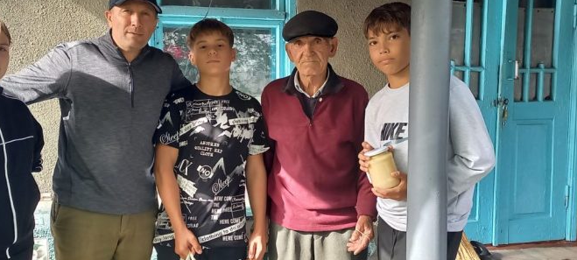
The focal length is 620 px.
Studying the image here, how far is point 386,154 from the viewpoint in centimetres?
216

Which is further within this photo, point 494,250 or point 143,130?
point 494,250

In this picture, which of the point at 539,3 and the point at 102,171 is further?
the point at 539,3

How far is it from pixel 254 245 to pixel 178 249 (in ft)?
1.14

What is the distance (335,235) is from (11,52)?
2309mm

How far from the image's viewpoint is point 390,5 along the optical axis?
7.95 feet

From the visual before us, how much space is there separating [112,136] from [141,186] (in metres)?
0.24

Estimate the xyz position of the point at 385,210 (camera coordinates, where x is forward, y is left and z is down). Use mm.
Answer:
(2485, -381, 319)

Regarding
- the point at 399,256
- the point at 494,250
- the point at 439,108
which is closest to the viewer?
the point at 439,108

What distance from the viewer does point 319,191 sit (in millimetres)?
2637

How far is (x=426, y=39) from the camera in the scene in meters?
1.85

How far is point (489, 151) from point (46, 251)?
2.28 m

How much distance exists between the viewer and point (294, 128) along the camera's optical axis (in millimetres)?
2656

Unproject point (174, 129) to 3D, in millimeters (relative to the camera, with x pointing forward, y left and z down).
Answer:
(2584, 477, -4)

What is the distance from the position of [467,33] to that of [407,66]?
99.4 inches

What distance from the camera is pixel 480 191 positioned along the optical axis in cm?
485

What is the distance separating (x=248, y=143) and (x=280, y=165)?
176 millimetres

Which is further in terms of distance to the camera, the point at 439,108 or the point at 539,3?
the point at 539,3

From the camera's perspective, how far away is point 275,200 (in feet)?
8.98

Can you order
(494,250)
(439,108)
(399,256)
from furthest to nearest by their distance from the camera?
1. (494,250)
2. (399,256)
3. (439,108)

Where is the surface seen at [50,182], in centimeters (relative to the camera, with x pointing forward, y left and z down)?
(375, 147, 32)

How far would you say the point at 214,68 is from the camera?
257 cm

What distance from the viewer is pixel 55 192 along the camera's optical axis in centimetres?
255
